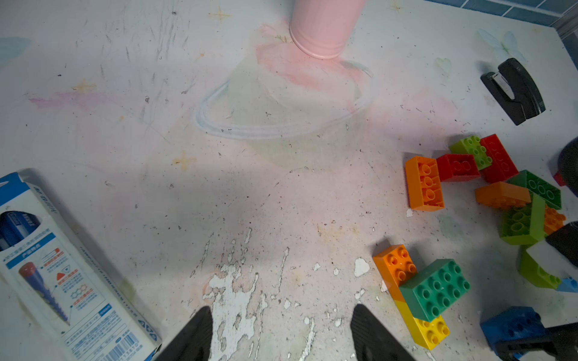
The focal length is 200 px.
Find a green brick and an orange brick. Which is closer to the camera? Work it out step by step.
Green brick: pixel (434, 288), depth ≈ 20.0 cm
Orange brick: pixel (396, 267), depth ≈ 22.3 cm
Comparison: 20.0 < 22.3
Closer to the camera: green brick
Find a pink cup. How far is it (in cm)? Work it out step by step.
Position in the image: (324, 20)
Edge pixels: (289, 29), (352, 29)
Span in pixels = 352 - 289 = 63 px
Actual span ≈ 8.9 cm
Depth = focal length × actual span / span in pixels = 200 × 8.9 / 63 = 28.3 cm
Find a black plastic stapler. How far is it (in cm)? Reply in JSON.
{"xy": [512, 106], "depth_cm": 35.0}
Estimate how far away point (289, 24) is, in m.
0.31
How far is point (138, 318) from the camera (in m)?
0.18
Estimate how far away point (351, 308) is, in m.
0.22
